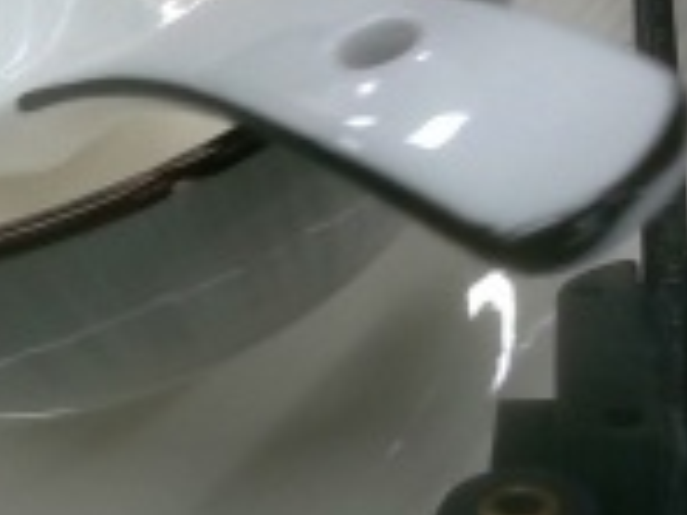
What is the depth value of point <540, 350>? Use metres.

0.141 m

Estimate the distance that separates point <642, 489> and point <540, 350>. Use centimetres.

6.7 cm

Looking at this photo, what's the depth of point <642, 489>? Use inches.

2.9 in

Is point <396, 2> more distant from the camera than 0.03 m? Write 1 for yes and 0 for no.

1

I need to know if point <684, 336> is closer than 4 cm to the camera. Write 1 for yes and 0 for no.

0

